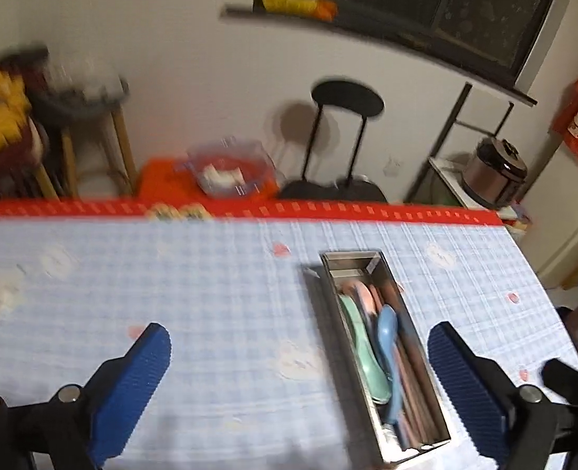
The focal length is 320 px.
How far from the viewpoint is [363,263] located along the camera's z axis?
0.455 metres

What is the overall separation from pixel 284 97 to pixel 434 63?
0.639 m

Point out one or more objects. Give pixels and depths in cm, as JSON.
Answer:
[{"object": "blue spoon", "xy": [387, 347], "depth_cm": 36.0}]

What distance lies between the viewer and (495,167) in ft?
3.734

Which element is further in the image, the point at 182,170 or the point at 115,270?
the point at 182,170

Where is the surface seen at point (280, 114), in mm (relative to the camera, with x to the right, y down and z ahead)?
(-35, -460, 1185)

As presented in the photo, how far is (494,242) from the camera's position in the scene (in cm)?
59.9

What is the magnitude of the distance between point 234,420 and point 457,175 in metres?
1.500

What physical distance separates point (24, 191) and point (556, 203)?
2.320 m

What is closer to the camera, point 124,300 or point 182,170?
point 124,300

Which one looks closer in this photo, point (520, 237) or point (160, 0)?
point (160, 0)

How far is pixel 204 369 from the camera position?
0.328m

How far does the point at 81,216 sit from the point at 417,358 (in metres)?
0.516

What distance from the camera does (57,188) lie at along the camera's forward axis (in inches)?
33.96

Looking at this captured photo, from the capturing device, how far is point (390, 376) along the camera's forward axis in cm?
33.8

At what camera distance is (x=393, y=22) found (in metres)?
1.051

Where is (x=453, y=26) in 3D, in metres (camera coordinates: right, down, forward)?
(0.727, -0.941, 1.096)

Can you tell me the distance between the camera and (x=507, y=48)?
118.2 centimetres
